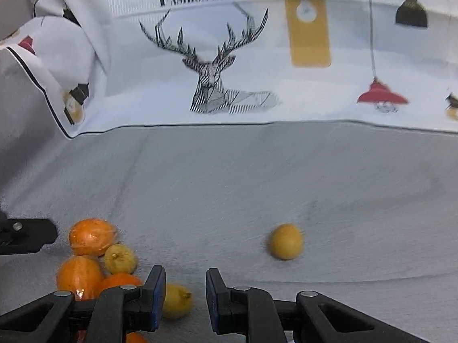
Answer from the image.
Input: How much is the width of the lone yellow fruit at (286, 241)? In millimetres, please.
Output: roughly 30 millimetres
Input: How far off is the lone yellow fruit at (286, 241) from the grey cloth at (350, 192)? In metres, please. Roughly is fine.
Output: roughly 0.09 metres
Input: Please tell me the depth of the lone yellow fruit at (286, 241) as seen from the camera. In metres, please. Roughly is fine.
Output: Roughly 0.22 metres.
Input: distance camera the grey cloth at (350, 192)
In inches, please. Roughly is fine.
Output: Estimated at 10 inches.
